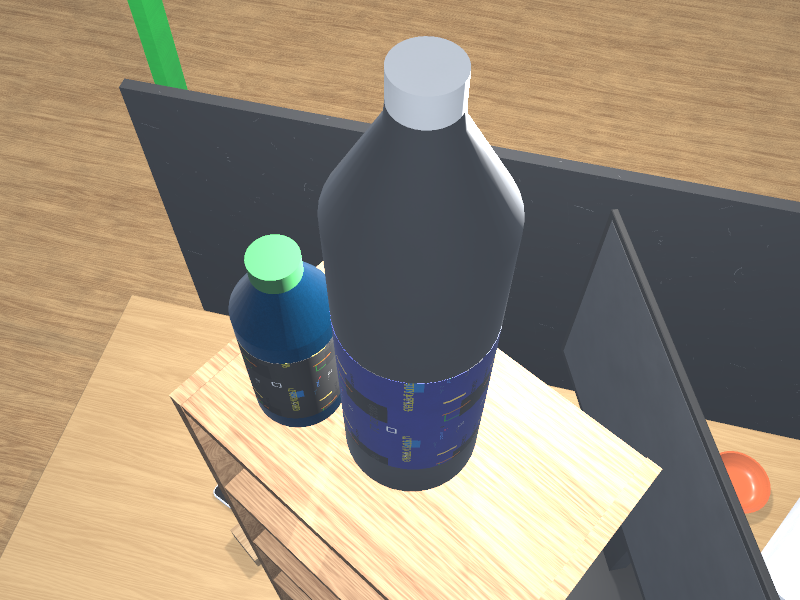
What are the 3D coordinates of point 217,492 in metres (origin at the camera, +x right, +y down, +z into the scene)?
(-0.270, 0.285, 1.195)

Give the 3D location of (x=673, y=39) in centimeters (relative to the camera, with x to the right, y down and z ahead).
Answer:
(96.6, -92.0, 285.0)

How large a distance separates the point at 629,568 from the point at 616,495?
2.289ft

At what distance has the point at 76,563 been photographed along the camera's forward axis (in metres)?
1.147

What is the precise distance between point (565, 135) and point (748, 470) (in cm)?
159.2

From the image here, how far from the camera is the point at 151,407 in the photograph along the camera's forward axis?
1.277 metres

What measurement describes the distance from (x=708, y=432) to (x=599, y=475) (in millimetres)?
286

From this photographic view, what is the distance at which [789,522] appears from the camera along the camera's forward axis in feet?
3.712

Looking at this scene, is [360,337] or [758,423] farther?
[758,423]

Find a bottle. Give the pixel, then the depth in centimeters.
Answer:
[286, 333], 44.5 centimeters

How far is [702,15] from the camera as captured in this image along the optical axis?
2.920 metres

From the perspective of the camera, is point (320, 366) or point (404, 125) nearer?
point (404, 125)

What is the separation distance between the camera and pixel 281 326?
0.442m

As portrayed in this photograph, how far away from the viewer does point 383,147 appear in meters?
0.297

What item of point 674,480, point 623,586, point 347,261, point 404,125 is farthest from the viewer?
point 623,586

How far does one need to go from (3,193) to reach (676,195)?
208.2 centimetres

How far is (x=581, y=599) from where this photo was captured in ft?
3.660

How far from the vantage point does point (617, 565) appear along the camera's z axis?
3.659 ft
